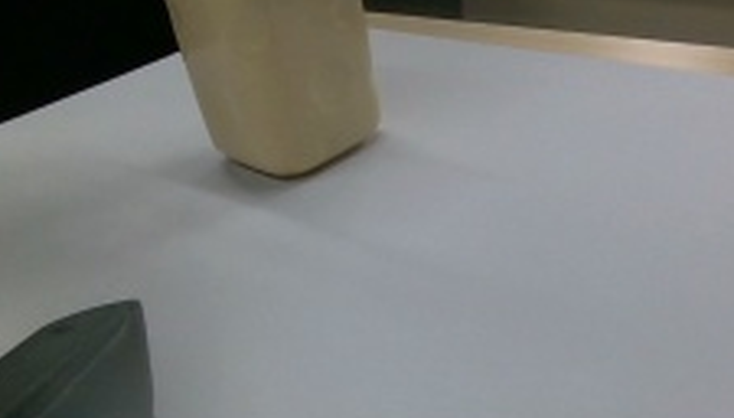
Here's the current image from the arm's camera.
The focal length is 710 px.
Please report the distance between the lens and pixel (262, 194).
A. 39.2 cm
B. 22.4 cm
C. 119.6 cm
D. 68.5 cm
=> A
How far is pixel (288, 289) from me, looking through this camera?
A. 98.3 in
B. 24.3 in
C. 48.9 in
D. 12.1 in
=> D
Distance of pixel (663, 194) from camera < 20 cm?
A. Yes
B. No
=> B
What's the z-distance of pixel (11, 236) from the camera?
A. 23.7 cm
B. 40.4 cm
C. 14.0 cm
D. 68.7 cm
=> B
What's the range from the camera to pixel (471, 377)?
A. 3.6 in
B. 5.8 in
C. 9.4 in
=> C
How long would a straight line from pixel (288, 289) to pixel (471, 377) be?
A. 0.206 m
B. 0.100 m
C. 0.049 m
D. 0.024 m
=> B
